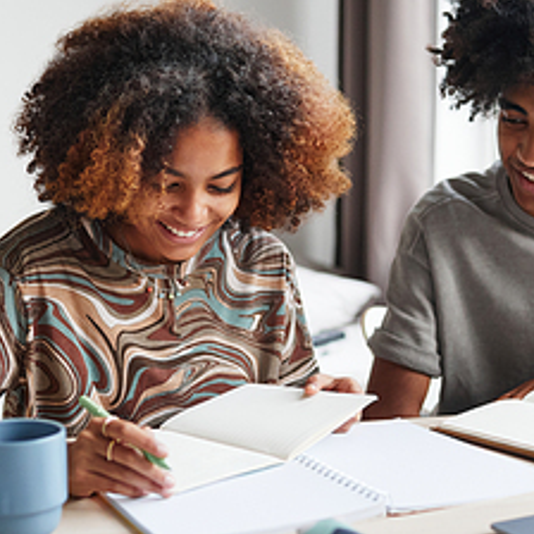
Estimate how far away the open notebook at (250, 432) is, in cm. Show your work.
Edge pixels: (165, 458), (375, 398)
Real span ≈ 23.4 cm
Span in the image = √((375 - 165)² + (458 - 398)²) = 218 px
Focal length ≈ 970 px
Distance from the camera = focal length × real span / span in the image = 970 × 23.4 / 218 = 104.1 cm
